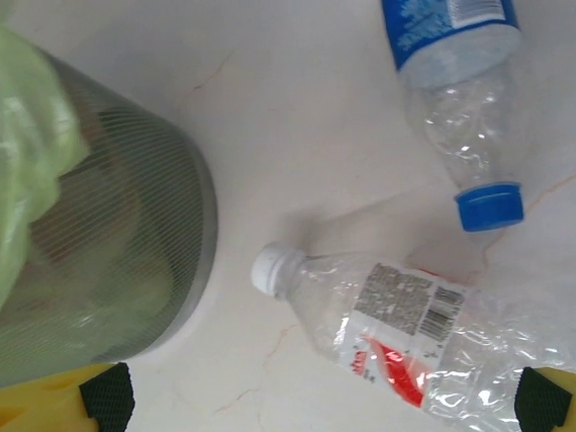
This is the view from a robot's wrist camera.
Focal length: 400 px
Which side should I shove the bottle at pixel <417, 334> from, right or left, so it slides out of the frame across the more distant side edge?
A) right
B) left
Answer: A) right
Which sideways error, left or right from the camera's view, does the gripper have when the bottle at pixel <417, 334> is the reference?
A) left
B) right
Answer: A) left
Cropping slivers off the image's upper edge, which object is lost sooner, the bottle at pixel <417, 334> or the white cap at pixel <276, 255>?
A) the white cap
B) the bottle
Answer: A) the white cap
